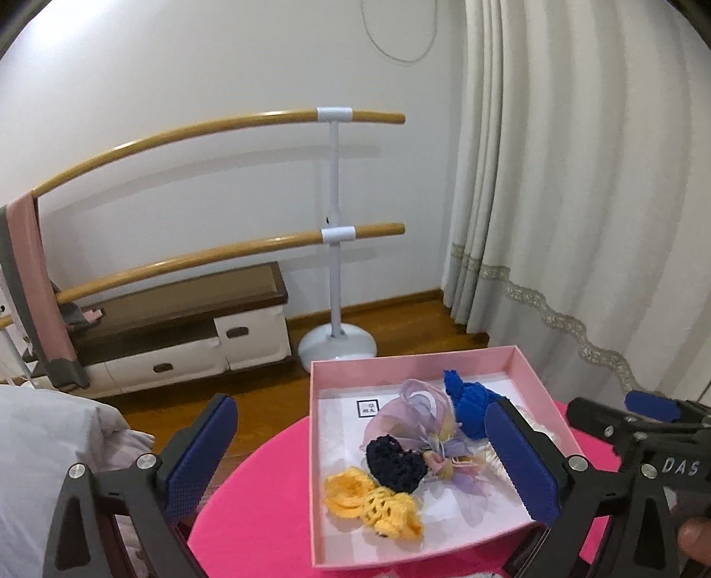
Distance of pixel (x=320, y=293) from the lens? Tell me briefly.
About 1.76 m from the camera.
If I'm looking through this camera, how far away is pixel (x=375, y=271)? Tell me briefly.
Somewhere near 1.80 m.
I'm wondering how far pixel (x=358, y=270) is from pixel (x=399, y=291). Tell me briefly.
0.36 m or so.
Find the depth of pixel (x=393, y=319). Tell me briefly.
Maybe 1.88 m.
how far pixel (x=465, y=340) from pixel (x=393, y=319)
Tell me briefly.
Estimated: 0.47 m.
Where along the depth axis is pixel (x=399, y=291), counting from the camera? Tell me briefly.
Maybe 1.96 m.
